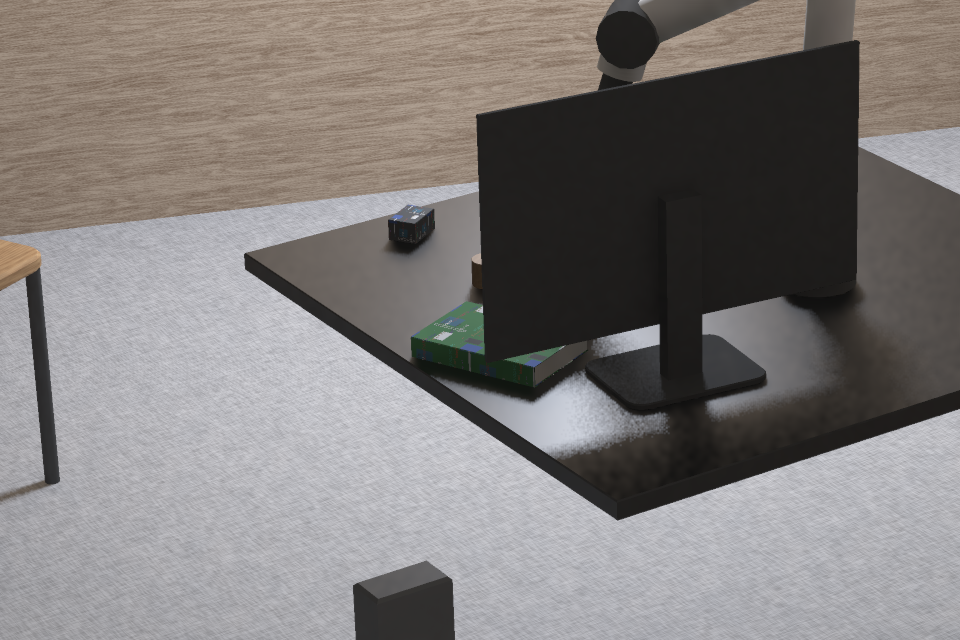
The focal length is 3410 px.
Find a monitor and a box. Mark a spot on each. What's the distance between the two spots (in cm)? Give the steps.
Monitor: at (668, 214), depth: about 467.9 cm
Box: at (411, 224), depth: about 527.3 cm
Offset in the image plane: about 36.5 cm
Depth offset = 527.3 - 467.9 = 59.4 cm
Straight-line distance = sqrt(offset in the image plane^2 + depth offset^2) = sqrt(36.5^2 + 59.4^2) = 69.7 cm
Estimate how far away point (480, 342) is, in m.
4.867
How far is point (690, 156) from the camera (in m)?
4.692
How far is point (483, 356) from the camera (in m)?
4.830
